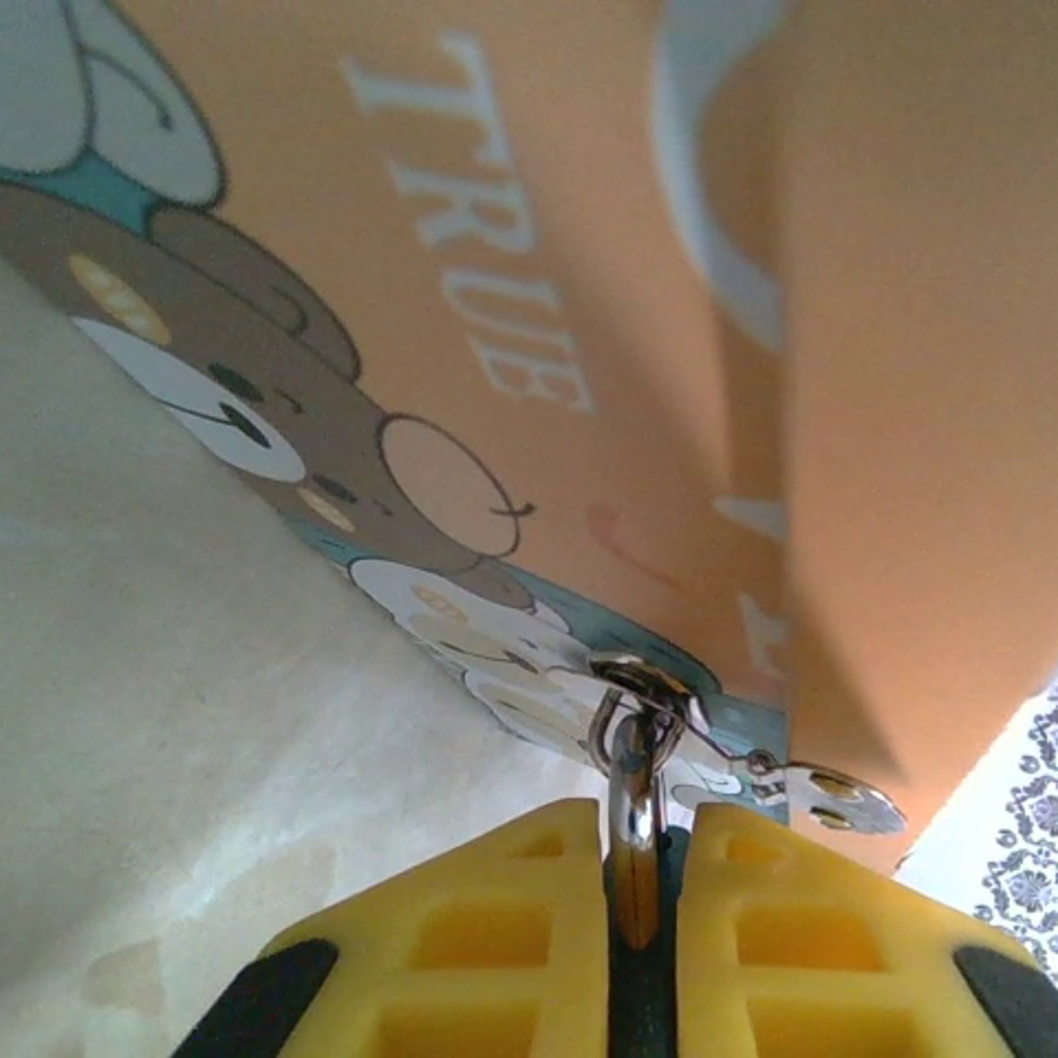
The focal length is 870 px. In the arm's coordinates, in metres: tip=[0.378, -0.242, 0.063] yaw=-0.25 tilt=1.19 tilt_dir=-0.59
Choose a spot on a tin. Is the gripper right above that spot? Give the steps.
Tin: pixel (519, 199)
Going straight down, the gripper lands at: (301, 709)
Gap right in the picture ~ -0.004 m
Gap up in the picture ~ 0.072 m
Picture right, in the arm's axes = (cos(yaw), sin(yaw)) = (cos(-0.25), sin(-0.25)) = (0.969, -0.247)
Picture up, in the arm's axes = (-sin(yaw), cos(yaw)) = (0.247, 0.969)
Move = gap right * picture right + gap up * picture up = -0.004 * (0.969, -0.247) + 0.072 * (0.247, 0.969) = (0.014, 0.071) m
New position = tip + move = (0.378, -0.242) + (0.014, 0.071) = (0.392, -0.171) m
Distance to move = sqrt(0.014**2 + 0.071**2) = 0.072 m
Lined up (within 0.02 m)? 0.072 >= 0.02, so no
